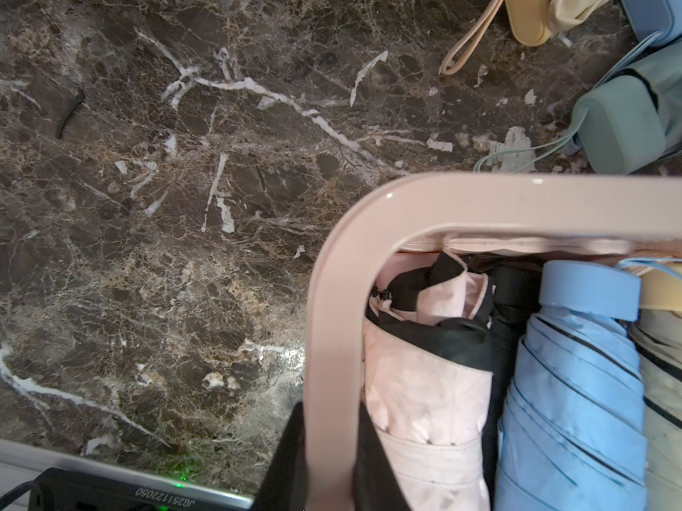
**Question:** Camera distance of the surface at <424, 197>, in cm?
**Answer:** 6.4 cm

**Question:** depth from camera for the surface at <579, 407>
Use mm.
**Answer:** 108 mm

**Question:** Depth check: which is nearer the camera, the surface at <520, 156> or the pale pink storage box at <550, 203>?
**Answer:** the pale pink storage box at <550, 203>

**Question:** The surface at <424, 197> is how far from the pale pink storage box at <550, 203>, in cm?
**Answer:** 2.9 cm

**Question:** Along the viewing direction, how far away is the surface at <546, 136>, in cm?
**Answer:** 19.6 cm

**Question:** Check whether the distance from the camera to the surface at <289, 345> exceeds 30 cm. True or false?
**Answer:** false

